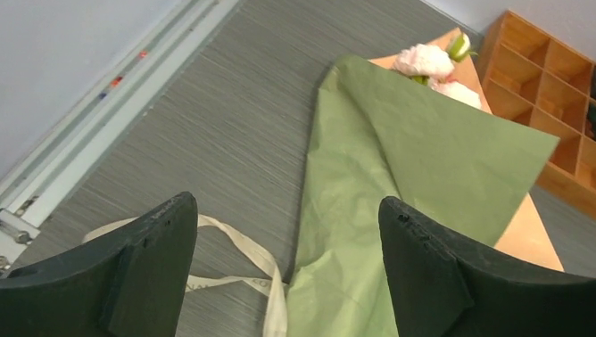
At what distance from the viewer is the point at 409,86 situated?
376 mm

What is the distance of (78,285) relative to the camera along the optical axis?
2.65 inches

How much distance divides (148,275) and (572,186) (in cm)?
61.7

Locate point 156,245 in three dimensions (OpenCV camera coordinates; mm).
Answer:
(-39, 21, 105)

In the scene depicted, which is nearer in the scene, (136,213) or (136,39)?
(136,213)

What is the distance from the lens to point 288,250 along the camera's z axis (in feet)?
1.46

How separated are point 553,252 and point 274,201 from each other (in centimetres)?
37.2

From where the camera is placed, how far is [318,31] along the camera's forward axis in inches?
22.84

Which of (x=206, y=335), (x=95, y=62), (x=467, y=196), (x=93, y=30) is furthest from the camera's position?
(x=95, y=62)

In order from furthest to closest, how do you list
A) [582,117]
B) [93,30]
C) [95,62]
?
1. [582,117]
2. [95,62]
3. [93,30]

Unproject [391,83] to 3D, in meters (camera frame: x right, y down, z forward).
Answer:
(0.094, -0.086, 0.390)

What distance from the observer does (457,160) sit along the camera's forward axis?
0.36 metres

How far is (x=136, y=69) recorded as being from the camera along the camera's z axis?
51.4 centimetres

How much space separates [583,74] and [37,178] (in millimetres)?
819

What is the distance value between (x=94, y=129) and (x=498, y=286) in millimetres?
489

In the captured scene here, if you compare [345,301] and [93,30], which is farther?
[93,30]

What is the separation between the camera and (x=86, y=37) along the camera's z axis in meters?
0.44

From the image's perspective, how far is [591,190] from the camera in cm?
53.9

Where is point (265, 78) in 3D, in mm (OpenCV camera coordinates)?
(-45, -124, 524)

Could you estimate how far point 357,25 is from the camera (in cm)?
60.6

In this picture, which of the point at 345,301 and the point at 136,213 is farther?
the point at 136,213

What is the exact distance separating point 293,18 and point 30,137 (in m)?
0.39

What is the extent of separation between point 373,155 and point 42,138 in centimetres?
39.5
